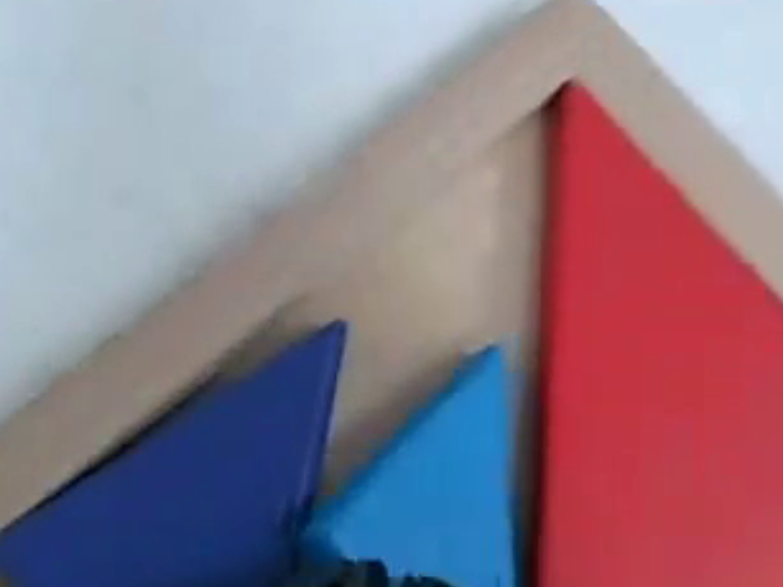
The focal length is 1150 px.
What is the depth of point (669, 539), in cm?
13.7
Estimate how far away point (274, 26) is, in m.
0.151
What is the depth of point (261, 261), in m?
0.143
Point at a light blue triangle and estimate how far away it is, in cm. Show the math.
Pixel: (442, 493)
Edges: (340, 486), (511, 480)
Size in pixels = √((511 − 340)² + (486 − 480)²) = 171 px
True size ≈ 2.0 cm
Distance from the camera = focal length × true size ÷ size in pixels = 1150 × 2.0 ÷ 171 = 13.5 cm
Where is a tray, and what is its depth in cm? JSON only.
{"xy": [195, 325], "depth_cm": 14.1}
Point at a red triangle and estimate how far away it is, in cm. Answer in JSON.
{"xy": [725, 442], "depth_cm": 14.0}
